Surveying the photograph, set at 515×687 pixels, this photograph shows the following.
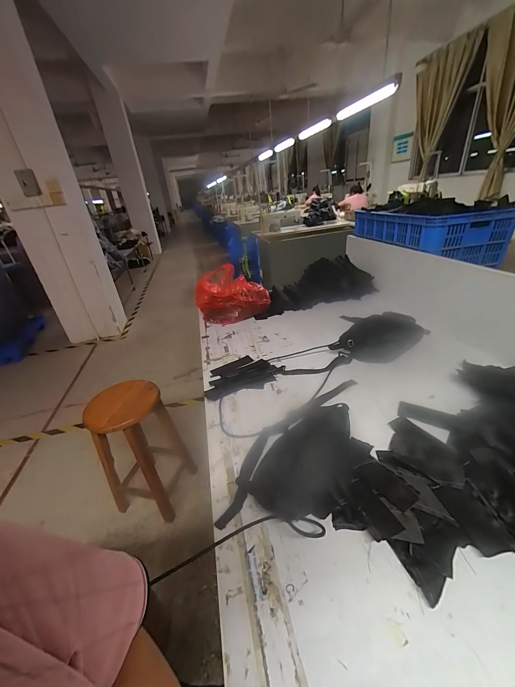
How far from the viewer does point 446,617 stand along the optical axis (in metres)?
0.36

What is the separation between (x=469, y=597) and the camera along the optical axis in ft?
1.22

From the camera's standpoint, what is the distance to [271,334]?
1104 mm

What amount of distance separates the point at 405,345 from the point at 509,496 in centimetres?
47.1

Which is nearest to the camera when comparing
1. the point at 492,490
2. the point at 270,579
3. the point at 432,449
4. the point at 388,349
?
the point at 270,579

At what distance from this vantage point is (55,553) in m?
0.21

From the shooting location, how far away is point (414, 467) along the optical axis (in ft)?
1.73

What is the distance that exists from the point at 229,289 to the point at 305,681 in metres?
1.11

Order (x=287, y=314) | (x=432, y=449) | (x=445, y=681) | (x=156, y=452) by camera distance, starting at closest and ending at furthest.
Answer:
(x=445, y=681), (x=432, y=449), (x=287, y=314), (x=156, y=452)

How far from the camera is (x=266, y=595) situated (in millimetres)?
396

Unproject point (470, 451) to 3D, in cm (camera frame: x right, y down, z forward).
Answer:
(41.6, 21.0, 53.3)

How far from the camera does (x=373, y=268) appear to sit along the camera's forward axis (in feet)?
4.45

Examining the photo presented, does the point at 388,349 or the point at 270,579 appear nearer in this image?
the point at 270,579

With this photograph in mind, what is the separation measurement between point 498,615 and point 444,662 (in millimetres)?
100

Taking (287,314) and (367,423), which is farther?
(287,314)

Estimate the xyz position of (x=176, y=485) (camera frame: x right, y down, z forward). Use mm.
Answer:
(-409, 713, 1376)

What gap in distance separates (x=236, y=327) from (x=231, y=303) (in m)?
0.12

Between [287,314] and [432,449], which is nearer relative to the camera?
[432,449]

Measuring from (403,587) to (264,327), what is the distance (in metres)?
0.90

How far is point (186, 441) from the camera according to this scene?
1.57 meters

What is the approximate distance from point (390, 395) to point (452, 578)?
40.3cm

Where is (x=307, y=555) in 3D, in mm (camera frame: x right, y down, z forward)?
(78, 335, 432)

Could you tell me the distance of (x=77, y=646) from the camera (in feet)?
0.59
